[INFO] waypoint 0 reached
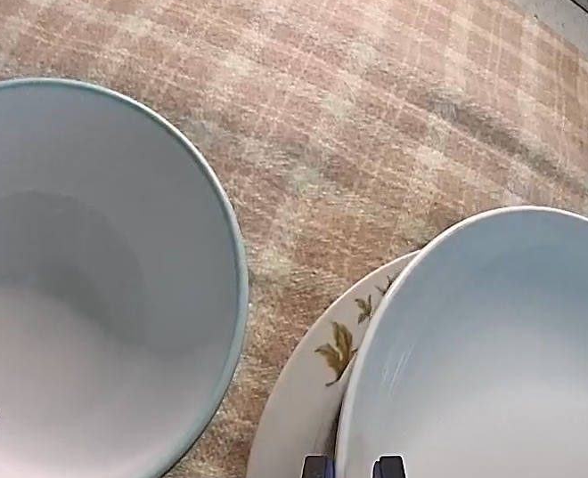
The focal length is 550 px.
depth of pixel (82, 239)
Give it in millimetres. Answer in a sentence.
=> Seen from the camera, pixel (82, 239) lies at a depth of 152 mm.
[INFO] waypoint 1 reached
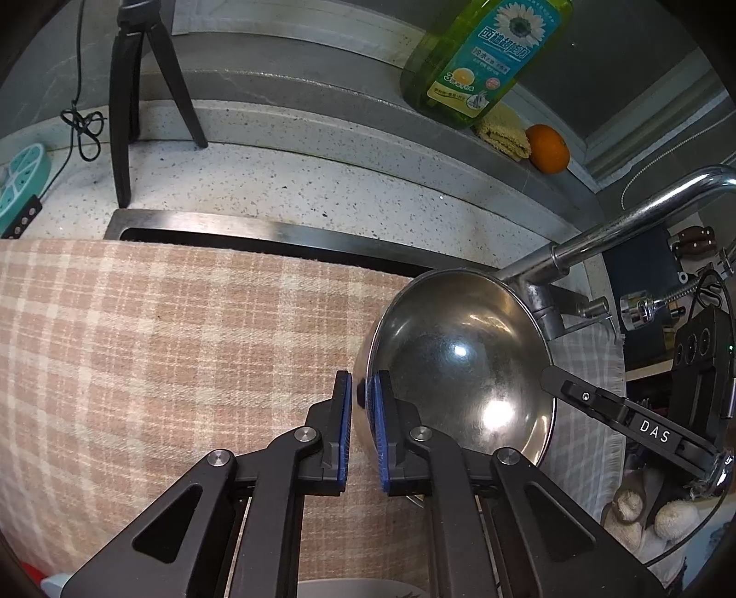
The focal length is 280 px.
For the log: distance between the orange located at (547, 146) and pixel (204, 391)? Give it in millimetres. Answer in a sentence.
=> Pixel (204, 391) lies at a distance from the orange located at (547, 146) of about 445 mm.
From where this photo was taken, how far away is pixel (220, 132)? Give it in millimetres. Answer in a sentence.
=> Measured from the camera, pixel (220, 132) is 224 mm away.
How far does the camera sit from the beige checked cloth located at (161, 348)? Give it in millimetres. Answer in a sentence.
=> The beige checked cloth located at (161, 348) appears at a camera distance of 144 mm.
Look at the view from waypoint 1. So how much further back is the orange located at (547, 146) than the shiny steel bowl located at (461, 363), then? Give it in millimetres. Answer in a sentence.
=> Taking the shiny steel bowl located at (461, 363) as the reference, the orange located at (547, 146) is farther away by 98 mm.
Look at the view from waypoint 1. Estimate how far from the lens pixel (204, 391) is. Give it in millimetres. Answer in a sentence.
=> The distance between the lens and pixel (204, 391) is 148 mm.
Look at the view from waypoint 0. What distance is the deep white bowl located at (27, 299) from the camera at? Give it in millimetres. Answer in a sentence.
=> Along the camera's viewing axis, the deep white bowl located at (27, 299) is 155 mm out.
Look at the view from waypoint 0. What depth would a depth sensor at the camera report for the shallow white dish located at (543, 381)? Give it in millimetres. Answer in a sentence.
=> The camera sees the shallow white dish located at (543, 381) at a depth of 168 mm.
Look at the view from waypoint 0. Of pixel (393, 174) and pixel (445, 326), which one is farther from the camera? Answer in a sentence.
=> Seen from the camera, of pixel (445, 326) and pixel (393, 174) the further one is pixel (393, 174).
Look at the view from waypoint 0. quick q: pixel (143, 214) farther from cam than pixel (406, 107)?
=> Nope.
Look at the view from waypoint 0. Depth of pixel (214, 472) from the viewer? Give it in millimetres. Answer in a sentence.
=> The scene depth at pixel (214, 472) is 162 mm.
